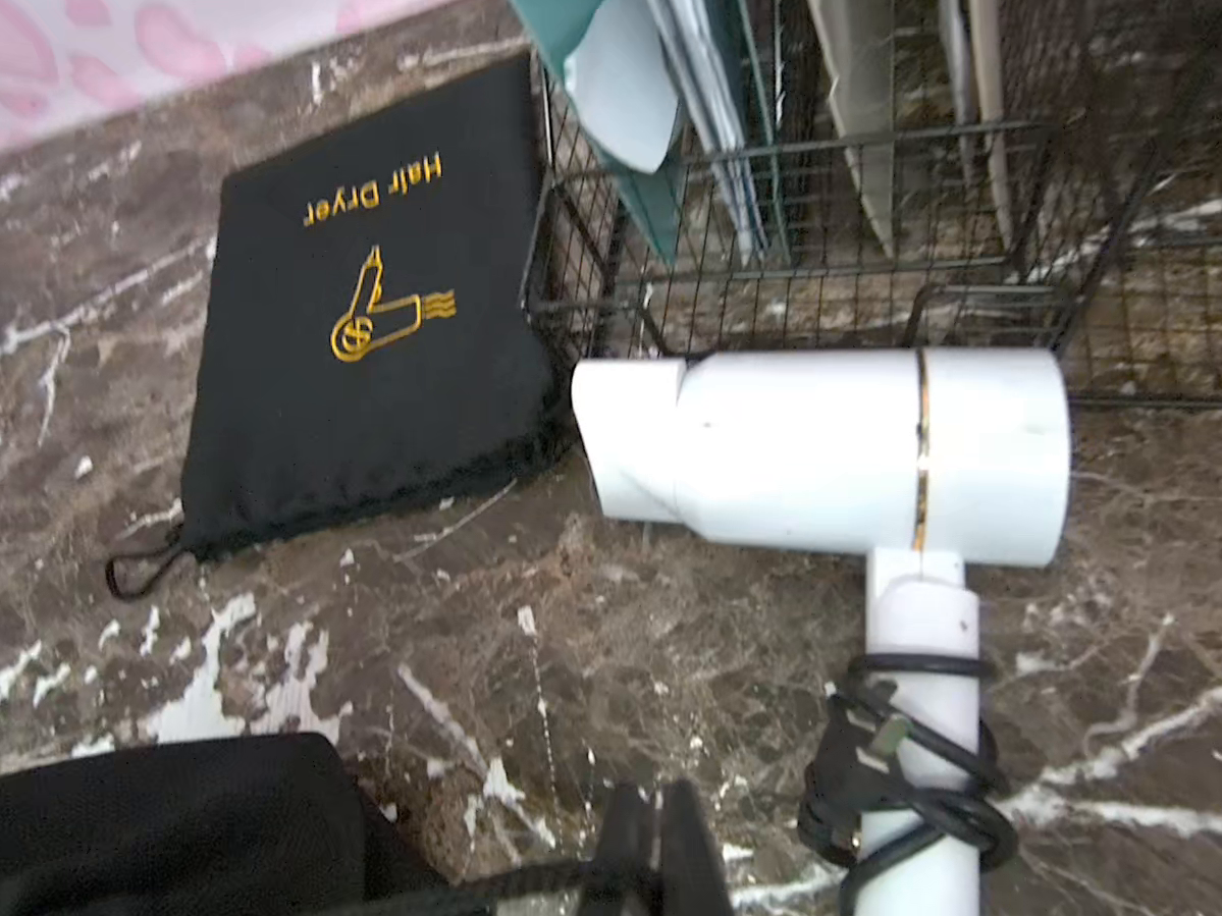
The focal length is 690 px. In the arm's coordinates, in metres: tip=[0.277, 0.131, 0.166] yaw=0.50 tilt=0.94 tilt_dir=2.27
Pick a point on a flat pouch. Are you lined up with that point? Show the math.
Flat pouch: pixel (374, 320)
Spot straight below the gripper: (772, 796)
Error right in the picture ~ -0.196 m
Error up in the picture ~ 0.211 m
Picture right, in the arm's axes = (cos(yaw), sin(yaw)) = (cos(0.50), sin(0.50)) = (0.878, 0.479)
Picture up, in the arm's axes = (-sin(yaw), cos(yaw)) = (-0.479, 0.878)
Move = error right * picture right + error up * picture up = -0.196 * (0.878, 0.479) + 0.211 * (-0.479, 0.878) = (-0.273, 0.091) m
Target = tip + move = (0.277, 0.131) + (-0.273, 0.091) = (0.004, 0.222) m
Distance to move = sqrt((-0.273)**2 + 0.091**2) = 0.288 m
Lined up (within 0.02 m)? 0.288 >= 0.02, so no
